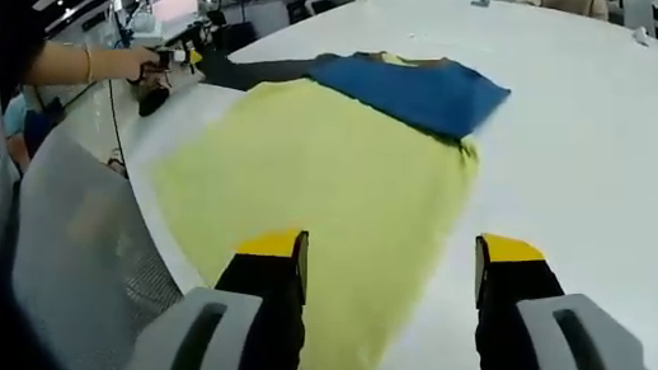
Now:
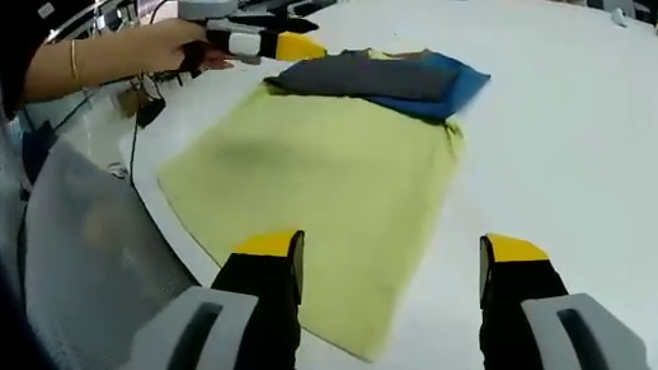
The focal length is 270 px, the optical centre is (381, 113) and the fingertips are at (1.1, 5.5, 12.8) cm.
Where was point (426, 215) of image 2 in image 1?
[435, 235]
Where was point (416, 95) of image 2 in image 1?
[430, 109]
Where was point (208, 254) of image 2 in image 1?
[189, 260]
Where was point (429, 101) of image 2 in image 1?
[444, 116]
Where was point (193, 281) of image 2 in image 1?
[175, 286]
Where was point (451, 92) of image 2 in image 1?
[468, 107]
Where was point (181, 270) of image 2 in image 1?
[166, 273]
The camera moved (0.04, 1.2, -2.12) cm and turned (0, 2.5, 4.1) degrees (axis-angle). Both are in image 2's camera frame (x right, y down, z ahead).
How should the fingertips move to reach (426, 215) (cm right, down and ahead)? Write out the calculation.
Same point in image 1: (435, 235)
Lens distortion: too large to triangulate
Depth ~ 20.9 cm
Right of the camera ~ 3.6 cm
Down from the camera ~ 8.4 cm
Offset = (right, down, depth) - fingertips = (3.6, 8.4, 20.9) - (1.1, 5.5, 12.8) = (2.5, 2.9, 8.1) cm
If I closed now, would that point be between the fingertips? no
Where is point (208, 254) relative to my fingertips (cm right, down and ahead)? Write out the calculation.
Same point in image 1: (189, 260)
Lens distortion: too large to triangulate
Depth ~ 18.9 cm
Right of the camera ~ -16.3 cm
Down from the camera ~ 13.3 cm
Offset = (right, down, depth) - fingertips = (-16.3, 13.3, 18.9) - (1.1, 5.5, 12.8) = (-17.4, 7.8, 6.1) cm
If I closed now, would that point be between the fingertips? no
